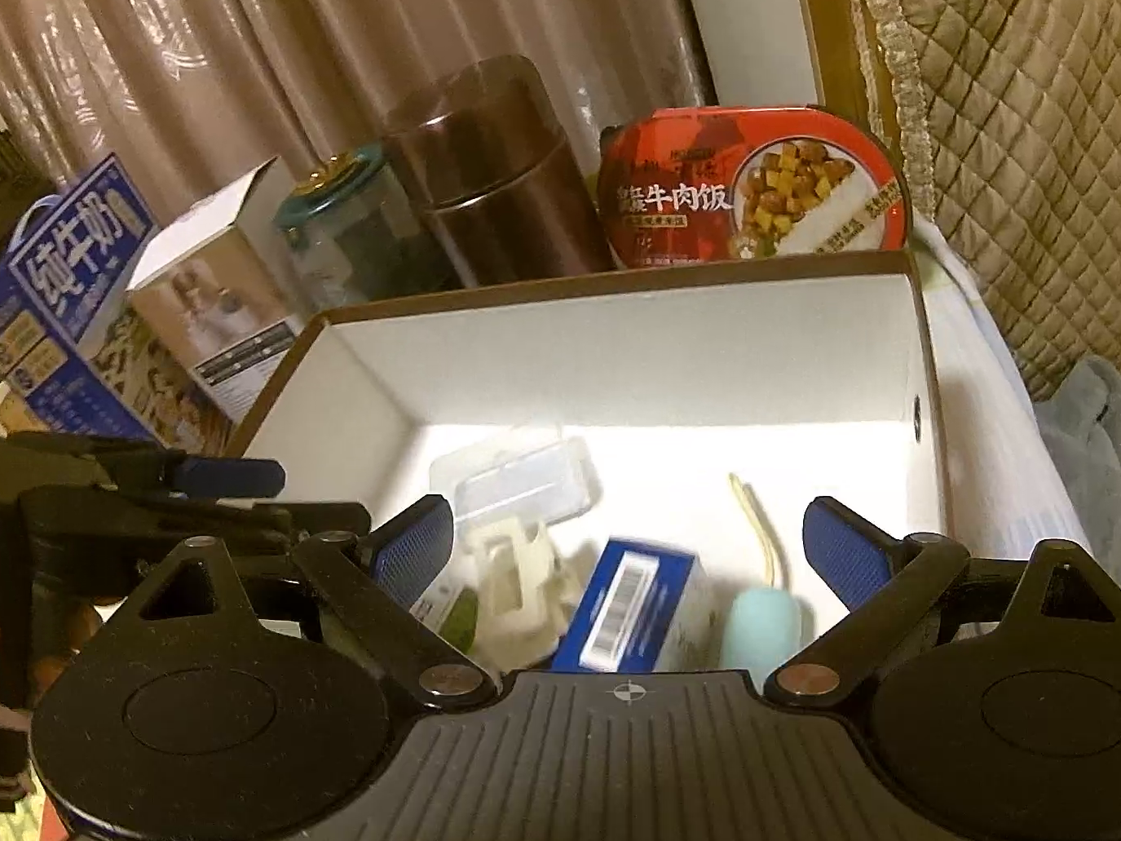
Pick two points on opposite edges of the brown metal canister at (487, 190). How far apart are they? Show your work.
True span: about 10.5 cm
Opposite edges: (421, 221), (573, 152)
Span in pixels = sqrt((573 - 421)^2 + (221 - 152)^2) = 167 px
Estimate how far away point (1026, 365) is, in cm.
51.2
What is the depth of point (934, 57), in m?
0.342
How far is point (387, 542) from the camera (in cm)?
9.6
